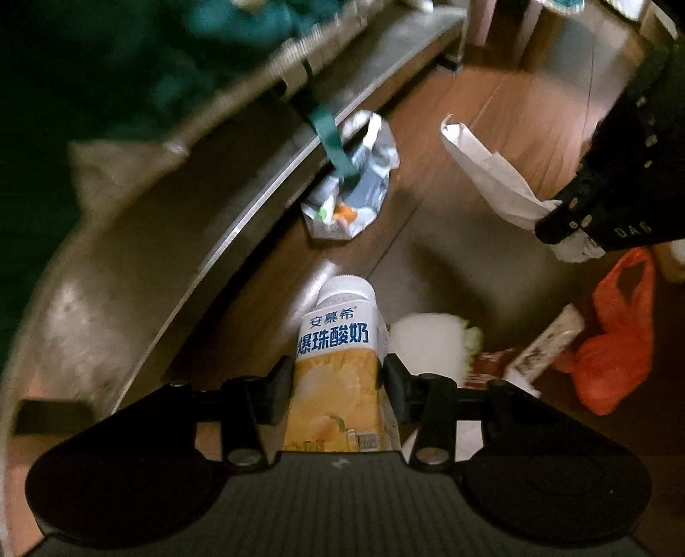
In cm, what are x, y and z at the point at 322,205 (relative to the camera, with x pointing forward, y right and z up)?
(23.9, -1.3, 6.1)

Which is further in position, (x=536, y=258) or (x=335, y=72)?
(x=536, y=258)

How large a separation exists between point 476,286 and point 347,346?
190 millimetres

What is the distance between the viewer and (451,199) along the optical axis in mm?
295

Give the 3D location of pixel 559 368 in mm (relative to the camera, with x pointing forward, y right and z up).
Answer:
(239, 205, -77)

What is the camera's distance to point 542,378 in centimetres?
24.1

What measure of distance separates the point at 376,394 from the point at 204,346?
0.210 m

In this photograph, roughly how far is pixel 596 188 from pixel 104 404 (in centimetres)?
33.1

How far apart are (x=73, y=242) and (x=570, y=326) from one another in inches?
13.97

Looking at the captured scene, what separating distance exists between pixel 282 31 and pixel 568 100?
19.31 inches

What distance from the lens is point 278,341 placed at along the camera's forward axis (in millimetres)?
267

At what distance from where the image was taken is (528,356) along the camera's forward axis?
0.246 metres

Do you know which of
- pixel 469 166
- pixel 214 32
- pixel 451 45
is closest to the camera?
pixel 214 32

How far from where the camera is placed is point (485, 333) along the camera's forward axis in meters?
0.258

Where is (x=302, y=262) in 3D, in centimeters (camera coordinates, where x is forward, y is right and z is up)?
(28.5, -3.2, 2.0)

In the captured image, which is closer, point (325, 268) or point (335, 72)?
point (335, 72)

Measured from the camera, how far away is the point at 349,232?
26.6 cm

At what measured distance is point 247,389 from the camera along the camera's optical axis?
3.72 inches

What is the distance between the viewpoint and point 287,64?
108 mm

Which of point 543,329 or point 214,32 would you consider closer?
point 214,32

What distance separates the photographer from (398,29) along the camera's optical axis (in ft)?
0.745

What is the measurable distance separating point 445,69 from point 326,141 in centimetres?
30.1

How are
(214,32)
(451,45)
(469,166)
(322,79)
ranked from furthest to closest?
(451,45)
(322,79)
(469,166)
(214,32)
